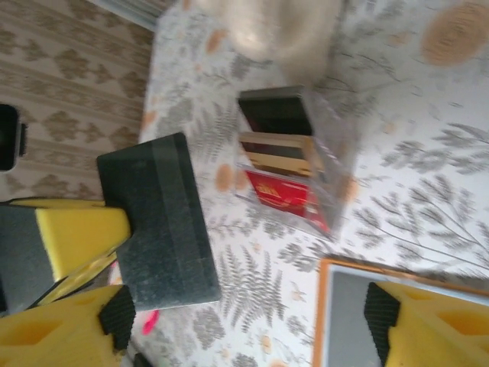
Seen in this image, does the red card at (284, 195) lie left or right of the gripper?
Right.

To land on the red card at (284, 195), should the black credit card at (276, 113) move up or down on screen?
Down.

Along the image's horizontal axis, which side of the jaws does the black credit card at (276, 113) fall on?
Right.

